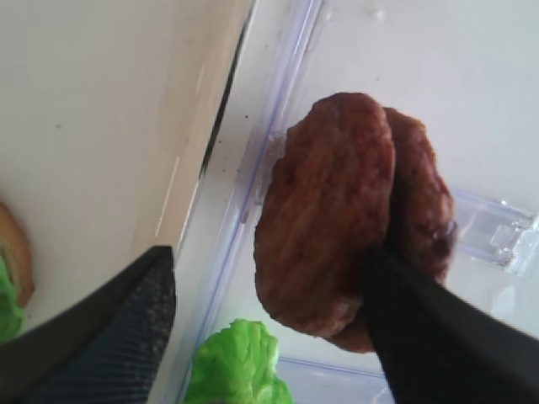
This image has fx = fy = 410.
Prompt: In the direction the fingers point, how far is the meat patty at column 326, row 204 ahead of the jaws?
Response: Around 0.7cm.

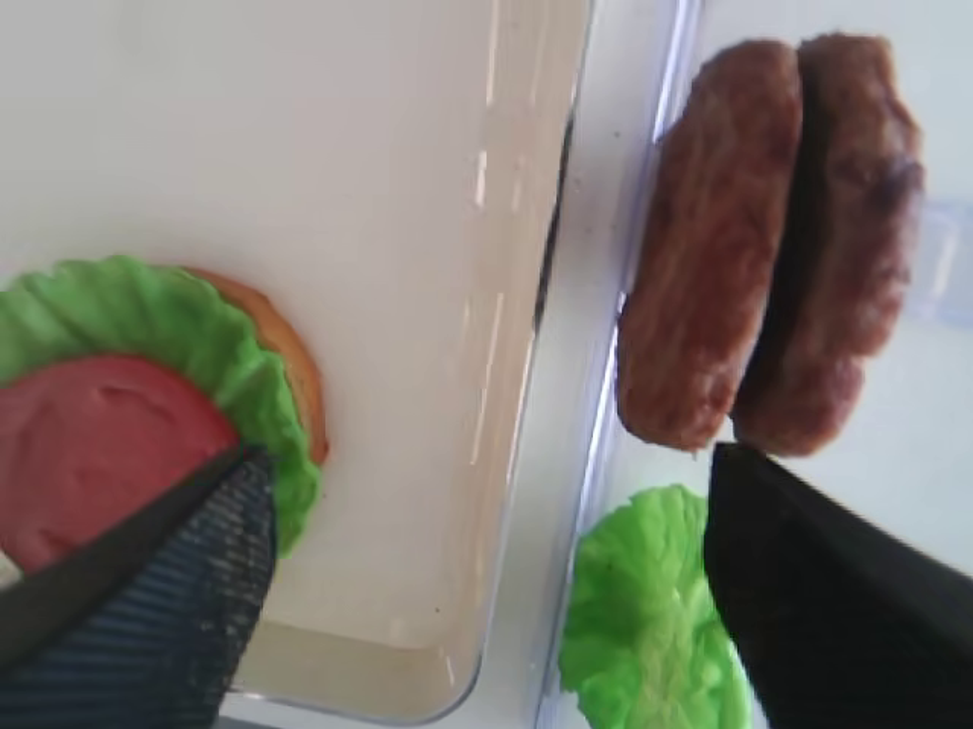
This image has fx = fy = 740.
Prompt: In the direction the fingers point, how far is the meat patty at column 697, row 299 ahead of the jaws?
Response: Around 2.6cm.

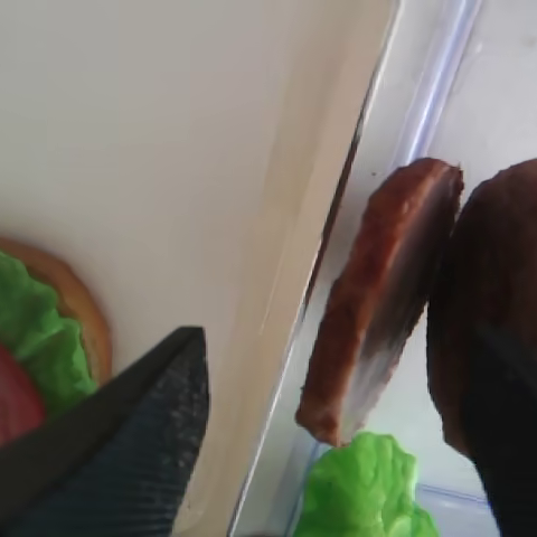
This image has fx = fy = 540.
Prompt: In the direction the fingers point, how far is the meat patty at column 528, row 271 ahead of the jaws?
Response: Around 1.8cm.

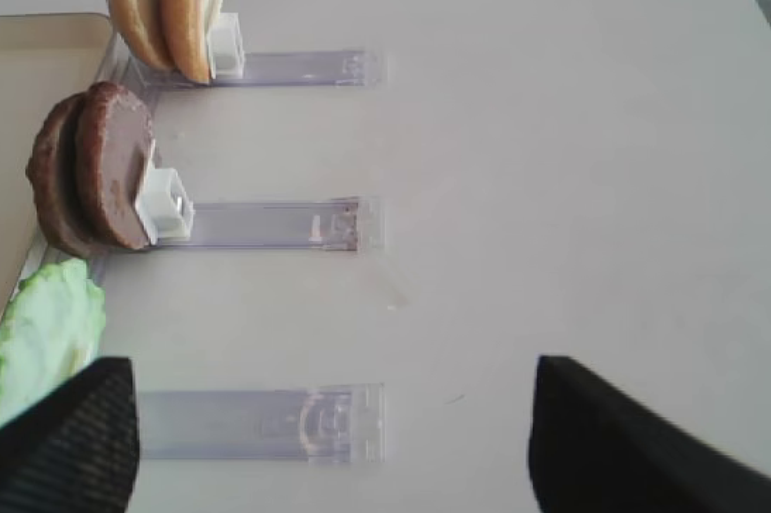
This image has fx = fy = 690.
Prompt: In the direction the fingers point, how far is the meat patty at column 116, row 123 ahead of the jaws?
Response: Around 25.2cm.

